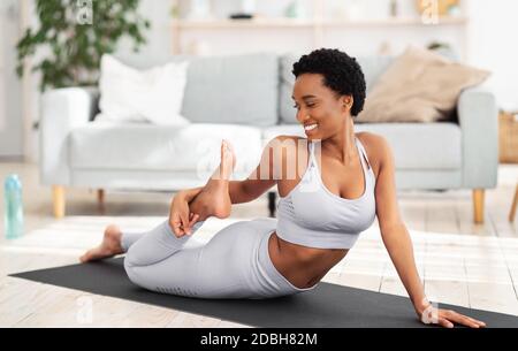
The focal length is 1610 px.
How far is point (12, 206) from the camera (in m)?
6.689
